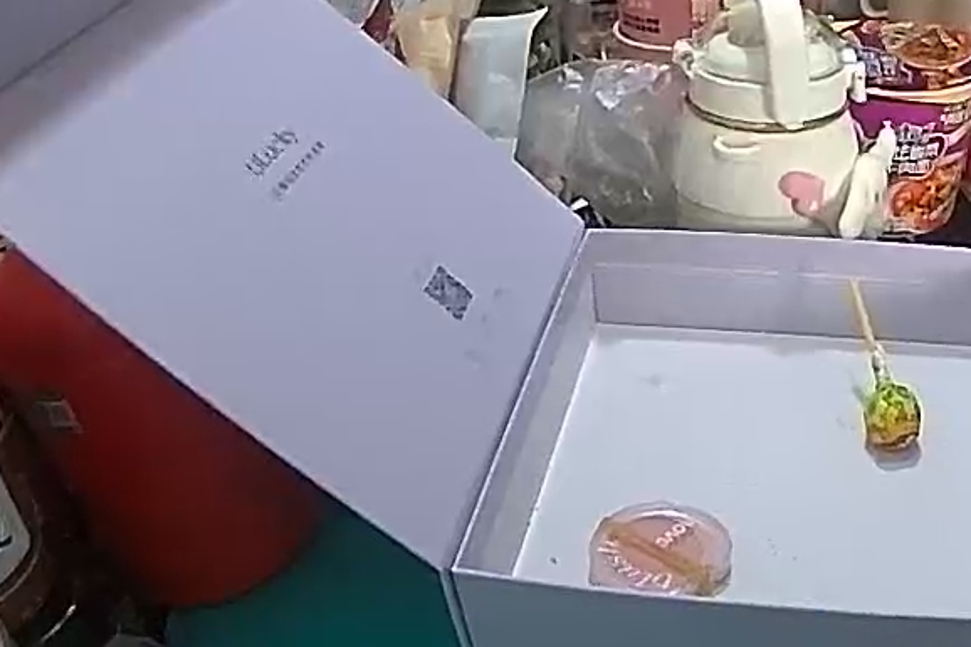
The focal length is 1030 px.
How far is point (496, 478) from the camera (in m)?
0.374
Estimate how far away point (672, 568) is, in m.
0.384
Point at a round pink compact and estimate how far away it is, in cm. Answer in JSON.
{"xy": [642, 550], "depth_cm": 39.1}
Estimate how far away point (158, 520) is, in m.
0.372
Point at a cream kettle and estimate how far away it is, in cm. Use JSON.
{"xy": [771, 155], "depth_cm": 48.2}
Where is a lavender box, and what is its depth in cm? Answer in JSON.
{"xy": [146, 103], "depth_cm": 34.8}
